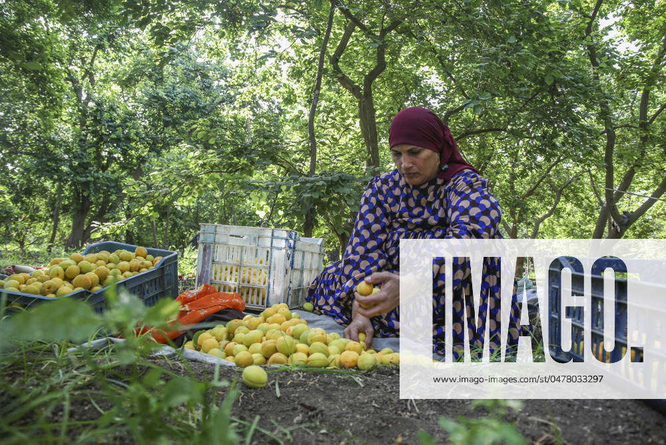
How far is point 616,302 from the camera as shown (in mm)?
1384

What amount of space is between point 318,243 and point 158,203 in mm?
2303

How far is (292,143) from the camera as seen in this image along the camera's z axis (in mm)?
4898

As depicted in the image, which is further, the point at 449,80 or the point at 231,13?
the point at 449,80

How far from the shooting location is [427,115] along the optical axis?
263 cm

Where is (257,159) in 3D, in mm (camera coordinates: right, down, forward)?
(-786, -651, 4527)

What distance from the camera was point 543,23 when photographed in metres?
4.21

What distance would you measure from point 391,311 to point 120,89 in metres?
15.6

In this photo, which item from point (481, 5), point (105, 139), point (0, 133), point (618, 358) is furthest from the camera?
point (105, 139)

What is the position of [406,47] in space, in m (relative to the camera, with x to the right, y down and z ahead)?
(1.28, -3.04, 7.58)

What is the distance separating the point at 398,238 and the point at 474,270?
0.55 metres

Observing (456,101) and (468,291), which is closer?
(468,291)

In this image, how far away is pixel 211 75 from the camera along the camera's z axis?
17.8m

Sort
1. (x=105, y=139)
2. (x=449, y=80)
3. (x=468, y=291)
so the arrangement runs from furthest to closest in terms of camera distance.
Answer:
(x=105, y=139) > (x=449, y=80) > (x=468, y=291)

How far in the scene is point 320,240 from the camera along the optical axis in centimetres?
385

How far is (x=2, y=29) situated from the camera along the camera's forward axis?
194 inches

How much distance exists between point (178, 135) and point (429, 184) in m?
14.0

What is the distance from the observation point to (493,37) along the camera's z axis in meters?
4.16

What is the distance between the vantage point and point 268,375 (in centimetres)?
153

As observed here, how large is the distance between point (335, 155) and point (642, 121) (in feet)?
19.6

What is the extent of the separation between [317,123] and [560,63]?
4.01 meters

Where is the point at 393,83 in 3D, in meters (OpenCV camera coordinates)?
(0.98, -2.27, 7.09)

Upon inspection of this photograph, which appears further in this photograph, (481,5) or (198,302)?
(481,5)
